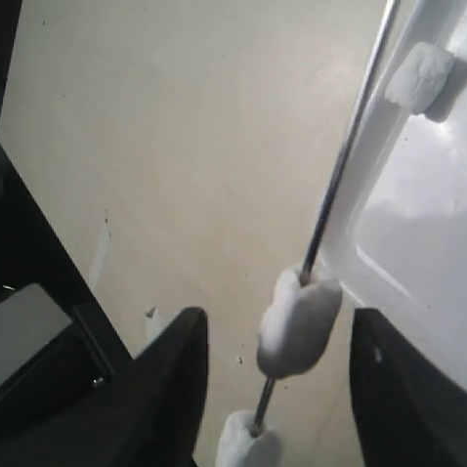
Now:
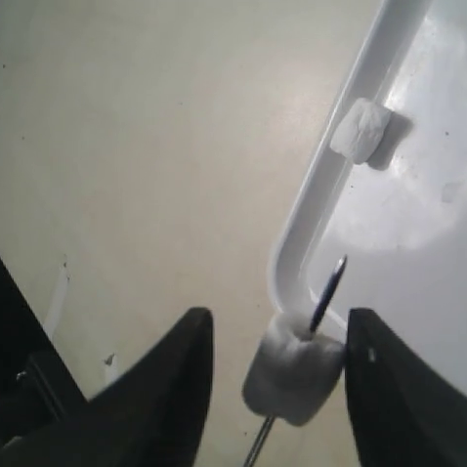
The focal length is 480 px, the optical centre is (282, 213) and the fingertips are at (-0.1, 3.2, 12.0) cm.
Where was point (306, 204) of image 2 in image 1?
[356, 158]
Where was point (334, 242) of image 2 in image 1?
[384, 197]
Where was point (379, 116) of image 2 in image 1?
[442, 62]
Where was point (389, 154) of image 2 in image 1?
[450, 103]
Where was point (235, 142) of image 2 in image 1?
[280, 95]
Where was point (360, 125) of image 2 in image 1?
[420, 72]
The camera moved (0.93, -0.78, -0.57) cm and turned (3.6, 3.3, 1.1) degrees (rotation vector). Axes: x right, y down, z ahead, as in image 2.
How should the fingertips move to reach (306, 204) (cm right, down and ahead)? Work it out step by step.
Match in image 1: (356, 158)
Lens distortion: small
With the camera's turn undone = (356, 158) rotated by (-3.6, -3.3, -1.1) degrees = (327, 188)
Shift in x = 327 - 306 = 21 px
Pixels from centre = 327 - 282 = 45 px
Depth = (focal length · move right - pixels from centre · move ahead) / shift = (480 · 0.93 - 45 · (-0.57)) / 21 = (446.4 - (-25.65)) / 21 = 472.05 / 21 = 22.5 cm
Right of the camera = (x - centre x) · depth / focal length = (306 - 282) · 22.5 / 480 = 1.1 cm
Down from the camera = (y - centre y) · depth / focal length = (204 - 213) · 22.5 / 480 = -0.4 cm
Offset = (right, down, depth) - fingertips = (1.1, -0.4, 22.5) - (-0.1, 3.2, 12.0) = (1.2, -3.6, 10.5) cm
Is that point where the fingertips would close? no
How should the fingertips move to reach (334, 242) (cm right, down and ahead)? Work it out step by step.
Match in image 1: (384, 197)
Lens distortion: small
With the camera's turn undone = (384, 197) rotated by (-3.6, -3.3, -1.1) degrees = (355, 226)
Shift in x = 355 - 334 = 21 px
Pixels from centre = 355 - 282 = 73 px
Depth = (focal length · move right - pixels from centre · move ahead) / shift = (480 · 0.93 - 73 · (-0.57)) / 21 = (446.4 - (-41.61)) / 21 = 488.01 / 21 = 23.2 cm
Right of the camera = (x - centre x) · depth / focal length = (334 - 282) · 23.2 / 480 = 2.5 cm
Down from the camera = (y - centre y) · depth / focal length = (242 - 213) · 23.2 / 480 = 1.4 cm
Offset = (right, down, depth) - fingertips = (2.5, 1.4, 23.2) - (-0.1, 3.2, 12.0) = (2.6, -1.8, 11.2) cm
Is that point where the fingertips would close? no
